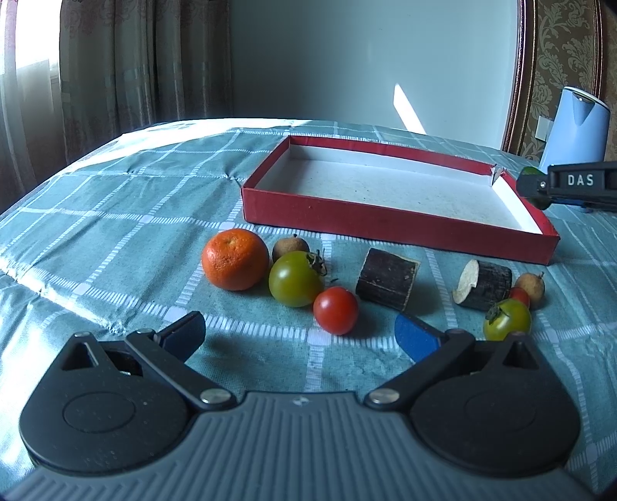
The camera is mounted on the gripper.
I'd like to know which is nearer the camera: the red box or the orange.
the orange

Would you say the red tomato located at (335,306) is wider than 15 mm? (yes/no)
yes

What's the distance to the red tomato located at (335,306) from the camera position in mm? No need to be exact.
152 mm

